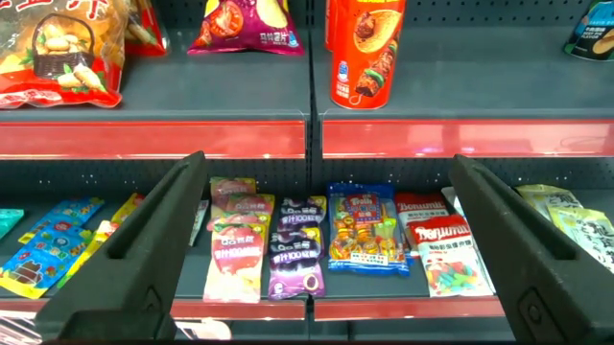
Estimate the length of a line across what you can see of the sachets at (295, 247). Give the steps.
True size ≈ 11.4 cm
Edge pixels: (269, 247), (322, 248)
Size in pixels = √((322 − 269)² + (248 − 247)²) = 53 px
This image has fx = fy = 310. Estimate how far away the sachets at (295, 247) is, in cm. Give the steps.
Depth = focal length × true size ÷ size in pixels = 310 × 11.4 ÷ 53 = 66.7 cm
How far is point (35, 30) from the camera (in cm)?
34.7
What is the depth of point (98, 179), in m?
0.819
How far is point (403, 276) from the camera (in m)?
0.637
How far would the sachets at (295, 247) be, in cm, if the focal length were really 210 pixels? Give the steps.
Depth = focal length × true size ÷ size in pixels = 210 × 11.4 ÷ 53 = 45.2 cm
